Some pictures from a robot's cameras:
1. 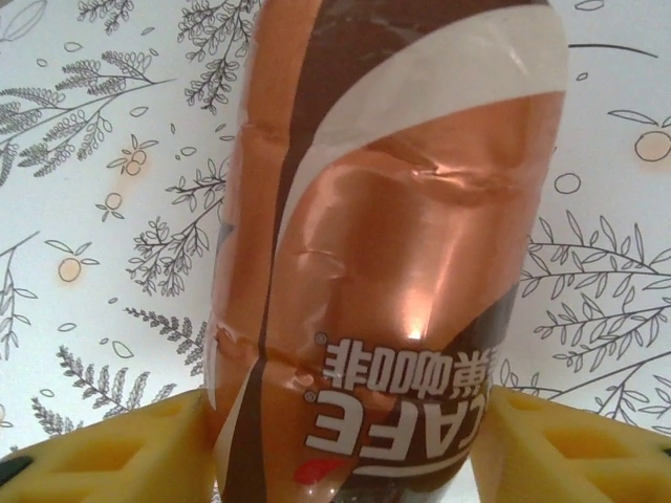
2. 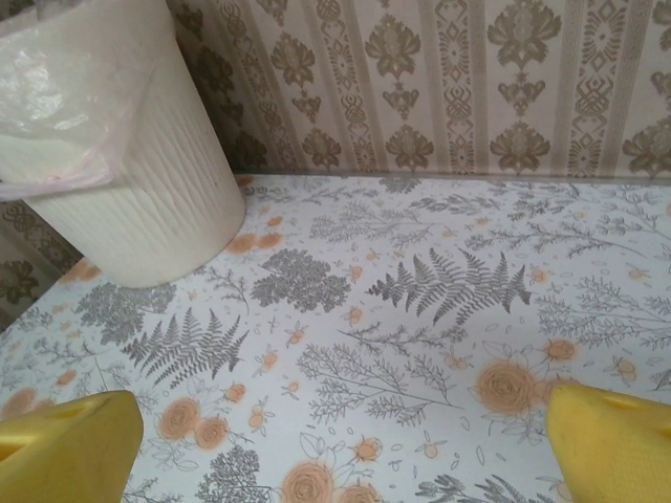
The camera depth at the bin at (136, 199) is forty-five centimetres.
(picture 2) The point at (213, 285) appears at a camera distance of fifty centimetres.
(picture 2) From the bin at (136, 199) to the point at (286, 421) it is twenty-nine centimetres.
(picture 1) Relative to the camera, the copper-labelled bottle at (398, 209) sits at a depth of six centimetres.
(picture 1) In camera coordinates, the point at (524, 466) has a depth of seven centimetres.
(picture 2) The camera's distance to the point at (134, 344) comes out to forty-seven centimetres.
